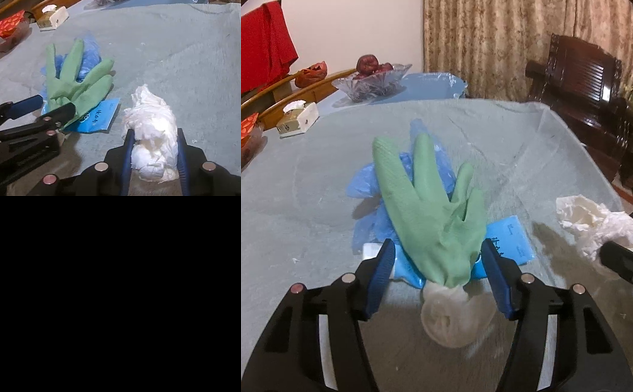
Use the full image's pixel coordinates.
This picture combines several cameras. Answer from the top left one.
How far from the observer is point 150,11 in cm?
38.2

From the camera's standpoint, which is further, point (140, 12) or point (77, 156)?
point (140, 12)

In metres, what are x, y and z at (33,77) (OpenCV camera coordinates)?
(-0.196, -0.041, 0.354)

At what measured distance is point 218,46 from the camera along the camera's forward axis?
23.6cm

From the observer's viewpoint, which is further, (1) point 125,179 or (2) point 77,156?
(2) point 77,156

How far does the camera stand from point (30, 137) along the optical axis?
0.117 meters

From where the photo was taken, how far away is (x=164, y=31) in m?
0.314

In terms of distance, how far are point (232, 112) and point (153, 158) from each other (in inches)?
4.21

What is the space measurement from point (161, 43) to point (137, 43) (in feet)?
0.149

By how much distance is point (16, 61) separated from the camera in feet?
1.610

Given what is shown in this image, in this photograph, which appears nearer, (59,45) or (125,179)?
(125,179)

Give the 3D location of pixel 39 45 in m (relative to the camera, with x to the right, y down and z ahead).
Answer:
(-0.268, -0.162, 0.505)

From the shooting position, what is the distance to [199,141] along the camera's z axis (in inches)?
5.95

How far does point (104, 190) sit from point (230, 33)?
28.9 centimetres

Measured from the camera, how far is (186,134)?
16.2 cm

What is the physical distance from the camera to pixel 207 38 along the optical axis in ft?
0.849

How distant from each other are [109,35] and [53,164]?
292 millimetres
